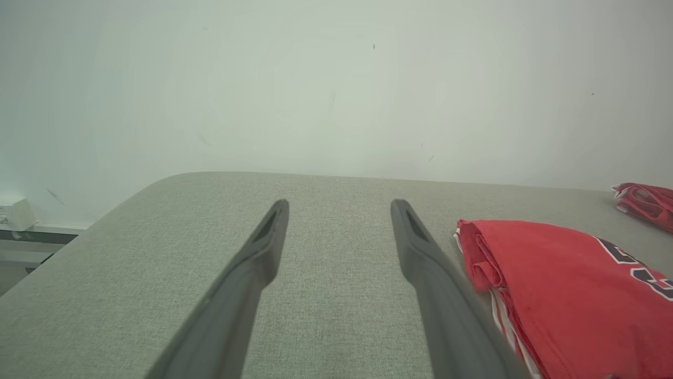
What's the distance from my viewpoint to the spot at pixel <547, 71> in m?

0.590 metres

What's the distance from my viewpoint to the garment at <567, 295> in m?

0.214 metres

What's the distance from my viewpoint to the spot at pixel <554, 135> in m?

0.659 metres

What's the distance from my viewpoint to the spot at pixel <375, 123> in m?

0.635 metres

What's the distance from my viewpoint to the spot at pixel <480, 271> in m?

0.253 metres

